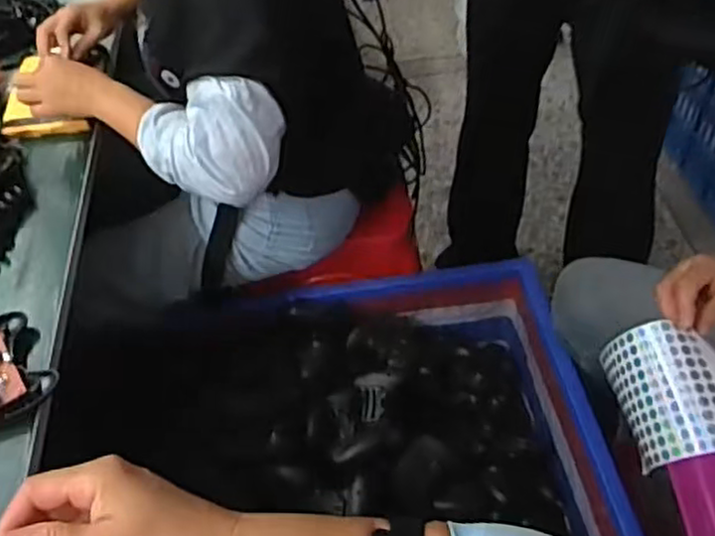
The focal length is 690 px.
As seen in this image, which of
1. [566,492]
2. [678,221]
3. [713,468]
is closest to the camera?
[713,468]

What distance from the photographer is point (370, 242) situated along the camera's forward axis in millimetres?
1195

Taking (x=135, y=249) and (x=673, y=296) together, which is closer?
(x=673, y=296)

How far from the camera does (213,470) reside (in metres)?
0.960

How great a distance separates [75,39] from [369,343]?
65.8cm

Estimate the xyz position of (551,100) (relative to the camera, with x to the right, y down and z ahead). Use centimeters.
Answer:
(61.6, -53.2, 217.4)

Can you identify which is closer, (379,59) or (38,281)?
(38,281)

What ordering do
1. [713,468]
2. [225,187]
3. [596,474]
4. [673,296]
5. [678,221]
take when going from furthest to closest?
1. [678,221]
2. [596,474]
3. [713,468]
4. [225,187]
5. [673,296]

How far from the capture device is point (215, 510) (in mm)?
403

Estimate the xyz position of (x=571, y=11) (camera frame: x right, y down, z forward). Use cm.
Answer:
(32.6, -39.1, 103.6)

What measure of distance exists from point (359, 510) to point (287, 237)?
40.9 centimetres

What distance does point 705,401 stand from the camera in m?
0.609

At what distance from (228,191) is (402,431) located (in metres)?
0.517

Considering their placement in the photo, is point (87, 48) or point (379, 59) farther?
point (379, 59)

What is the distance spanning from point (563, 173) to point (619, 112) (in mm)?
832

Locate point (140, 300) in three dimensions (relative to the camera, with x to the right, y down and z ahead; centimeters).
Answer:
(-33.9, 5.0, 109.6)

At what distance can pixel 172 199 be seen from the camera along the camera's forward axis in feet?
3.536

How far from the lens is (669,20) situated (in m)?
0.941

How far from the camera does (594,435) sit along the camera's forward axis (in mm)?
1009

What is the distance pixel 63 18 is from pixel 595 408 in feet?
3.127

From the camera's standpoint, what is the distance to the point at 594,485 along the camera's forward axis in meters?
1.006

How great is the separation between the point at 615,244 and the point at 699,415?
83.5cm

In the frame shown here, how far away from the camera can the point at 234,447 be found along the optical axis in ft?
3.159
